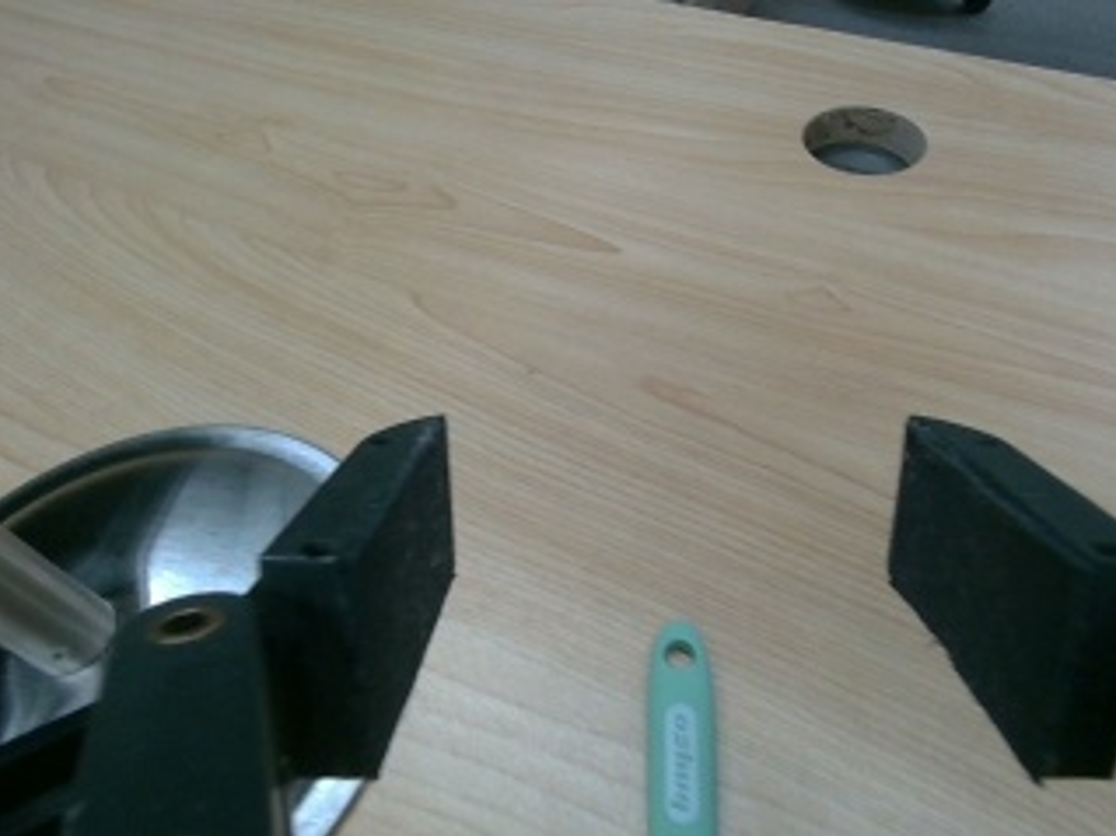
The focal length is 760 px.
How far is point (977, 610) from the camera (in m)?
0.08
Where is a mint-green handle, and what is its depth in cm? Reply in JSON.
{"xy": [680, 690], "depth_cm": 17.4}
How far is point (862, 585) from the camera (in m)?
0.19
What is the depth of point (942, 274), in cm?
26.2
